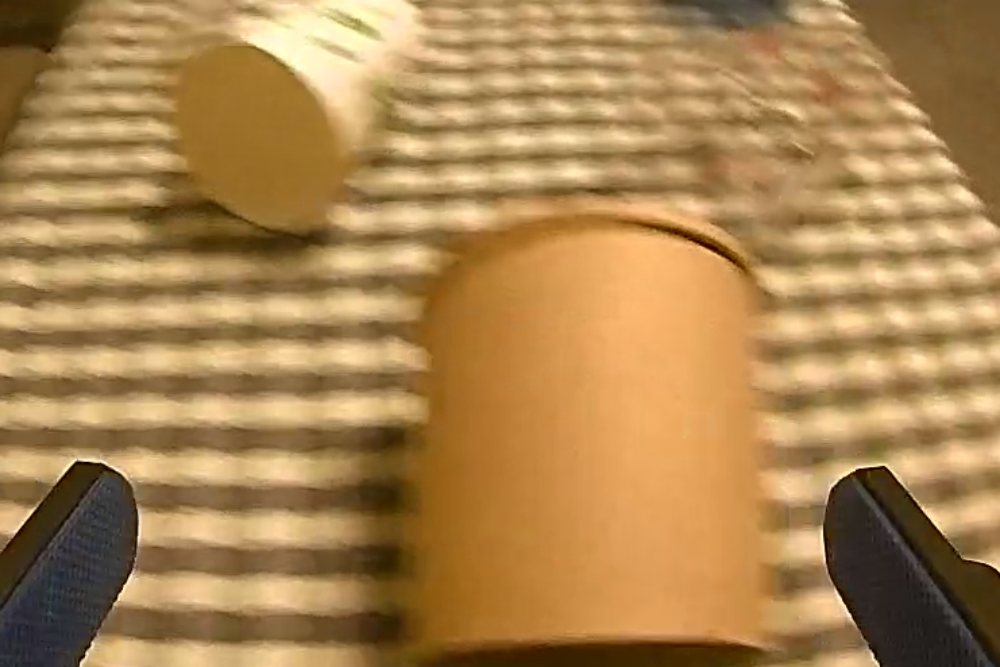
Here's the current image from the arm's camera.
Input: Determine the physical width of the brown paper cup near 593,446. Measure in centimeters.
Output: Around 6.9 cm across.
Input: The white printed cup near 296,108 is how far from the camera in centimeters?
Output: Roughly 24.3 cm.
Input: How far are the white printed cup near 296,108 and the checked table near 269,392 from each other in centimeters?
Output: Around 8.4 cm, point to point.
